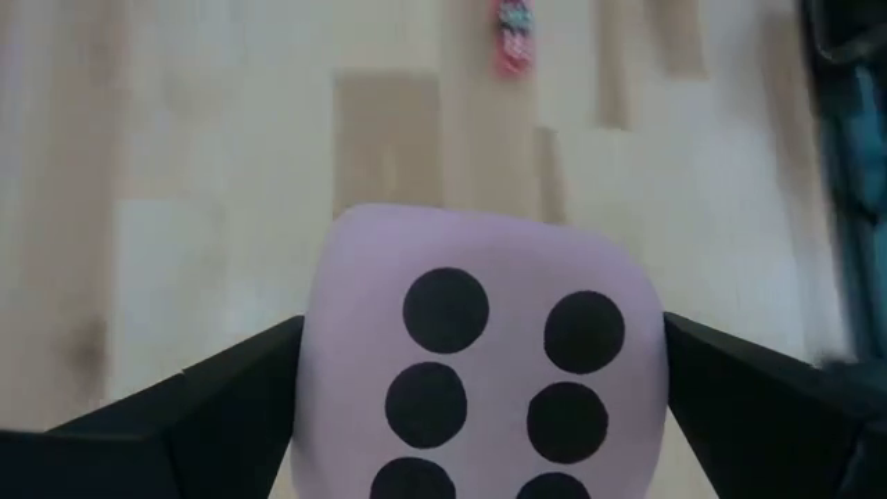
**how far to the pink die seen at x=481, y=381 from the fingertips
A: 12 mm
B: 22 mm
C: 6 mm**
B: 22 mm

